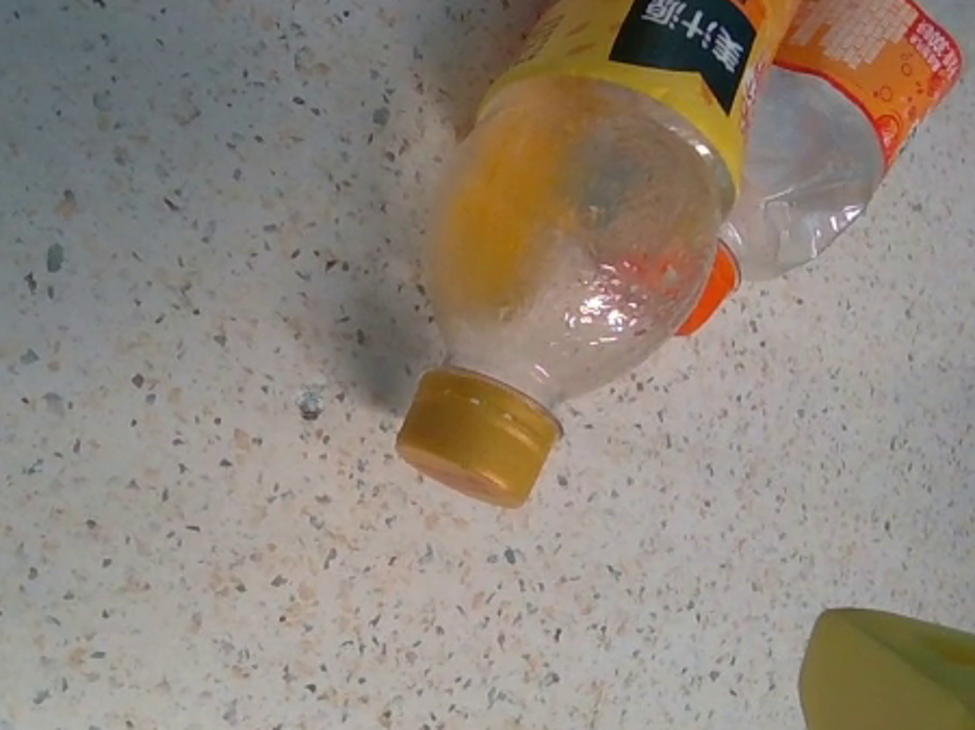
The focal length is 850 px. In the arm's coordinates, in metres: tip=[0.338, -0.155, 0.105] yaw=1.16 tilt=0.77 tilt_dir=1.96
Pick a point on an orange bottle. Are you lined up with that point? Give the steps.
Orange bottle: at (612, 189)
Spot straight below the gripper: (130, 528)
Gap right in the image ≈ 0.078 m
Gap up in the image ≈ 0.068 m
Image right, in the arm's axes = (cos(yaw), sin(yaw)) = (cos(1.16), sin(1.16)) = (0.399, 0.917)
Image up, in the arm's axes = (-sin(yaw), cos(yaw)) = (-0.917, 0.399)
Move = gap right × image right + gap up × image up = 0.078 × (0.399, 0.917) + 0.068 × (-0.917, 0.399) = (-0.031, 0.099) m
Goal = tip + move = (0.338, -0.155) + (-0.031, 0.099) = (0.307, -0.056) m
Distance to move = √((-0.031)² + 0.099²) = 0.104 m
Lined up (within 0.02 m)? 0.104 ≥ 0.02, so no
